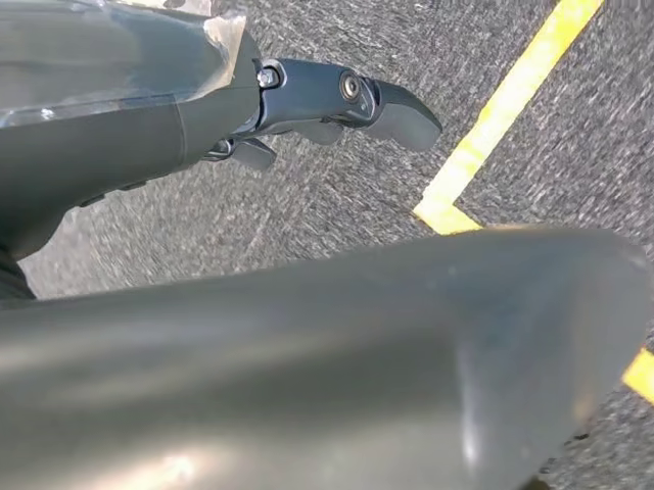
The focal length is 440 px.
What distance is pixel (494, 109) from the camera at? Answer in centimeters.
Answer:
25.8 centimeters
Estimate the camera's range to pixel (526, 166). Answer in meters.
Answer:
0.249 meters
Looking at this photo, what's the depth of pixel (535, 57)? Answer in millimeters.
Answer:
248 millimeters
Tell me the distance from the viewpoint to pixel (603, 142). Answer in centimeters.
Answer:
23.0 centimeters
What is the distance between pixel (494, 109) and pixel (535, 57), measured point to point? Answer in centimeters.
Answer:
3.5 centimeters
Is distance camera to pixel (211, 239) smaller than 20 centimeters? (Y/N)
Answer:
N
